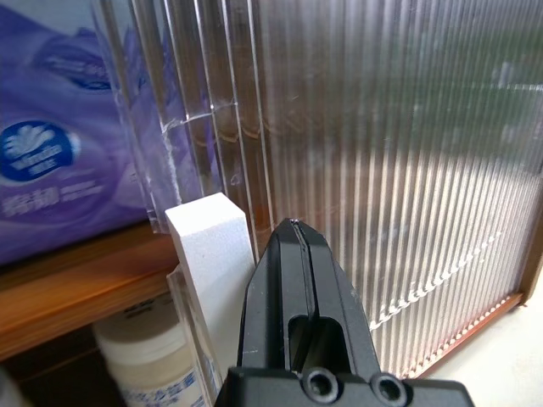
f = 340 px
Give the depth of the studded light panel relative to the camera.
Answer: I can't answer that: there isn't a studded light panel in the photo.
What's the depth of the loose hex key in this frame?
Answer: No loose hex key in view, so I can't say.
Is there a white handle in this image?
Answer: Yep
